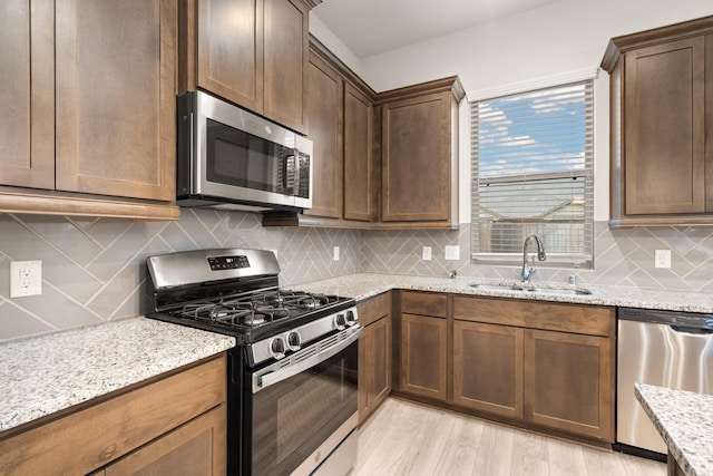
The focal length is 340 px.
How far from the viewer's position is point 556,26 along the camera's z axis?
267 centimetres

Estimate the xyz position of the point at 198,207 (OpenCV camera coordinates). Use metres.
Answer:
(-0.82, -0.16, 1.78)

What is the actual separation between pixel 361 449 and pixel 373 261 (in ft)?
5.46

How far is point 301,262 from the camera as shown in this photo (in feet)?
8.47

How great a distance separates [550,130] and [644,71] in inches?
26.7

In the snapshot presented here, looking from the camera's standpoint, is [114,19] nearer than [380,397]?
Yes

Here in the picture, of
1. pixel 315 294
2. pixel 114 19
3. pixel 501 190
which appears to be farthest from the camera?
pixel 501 190

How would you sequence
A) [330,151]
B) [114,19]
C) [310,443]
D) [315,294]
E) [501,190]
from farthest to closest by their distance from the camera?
[501,190] → [330,151] → [315,294] → [310,443] → [114,19]

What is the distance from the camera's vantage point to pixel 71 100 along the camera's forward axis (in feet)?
3.39

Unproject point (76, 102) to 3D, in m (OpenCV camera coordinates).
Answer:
(-0.86, -0.42, 1.04)

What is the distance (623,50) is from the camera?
2150 millimetres

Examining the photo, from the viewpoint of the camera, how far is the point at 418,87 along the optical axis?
109 inches

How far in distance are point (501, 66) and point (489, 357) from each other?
2.34 metres

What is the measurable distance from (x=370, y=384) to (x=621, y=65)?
8.63ft

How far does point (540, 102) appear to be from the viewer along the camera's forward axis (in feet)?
8.99

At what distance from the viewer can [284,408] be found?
4.42ft

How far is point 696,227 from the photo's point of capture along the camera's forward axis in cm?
224

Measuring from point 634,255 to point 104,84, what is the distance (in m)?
3.12

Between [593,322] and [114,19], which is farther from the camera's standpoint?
[593,322]

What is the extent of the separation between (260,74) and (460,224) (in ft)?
6.63

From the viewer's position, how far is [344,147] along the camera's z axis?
2566 millimetres

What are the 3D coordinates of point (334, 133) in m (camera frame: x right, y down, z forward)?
(-0.16, -0.75, 2.44)
